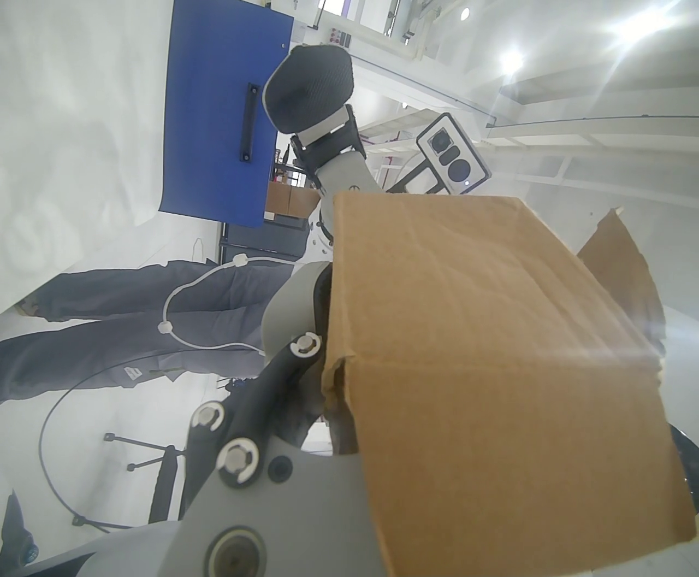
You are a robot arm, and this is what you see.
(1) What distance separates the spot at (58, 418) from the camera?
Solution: 44.1 inches
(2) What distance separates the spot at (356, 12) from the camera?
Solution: 183.5 inches
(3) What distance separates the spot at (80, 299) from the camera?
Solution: 33.5 inches
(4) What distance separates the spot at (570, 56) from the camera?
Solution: 135.4 inches
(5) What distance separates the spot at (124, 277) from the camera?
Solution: 36.0 inches
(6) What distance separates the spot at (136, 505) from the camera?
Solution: 74.1 inches
